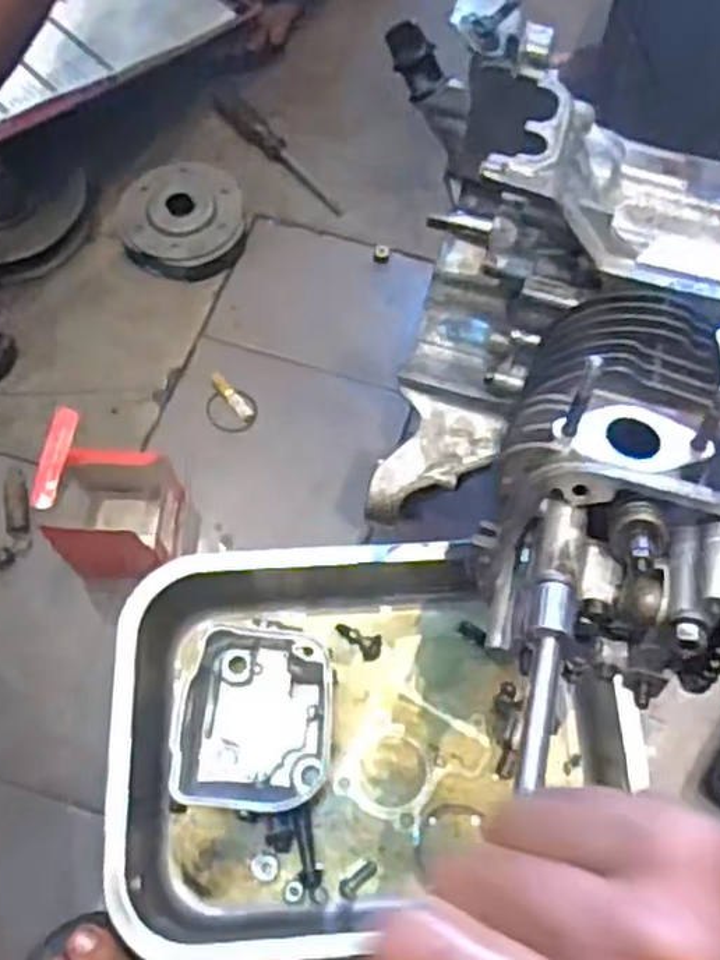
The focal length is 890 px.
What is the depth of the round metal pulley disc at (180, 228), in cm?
80.7
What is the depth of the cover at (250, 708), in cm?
62.7
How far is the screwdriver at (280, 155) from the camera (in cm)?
84.9
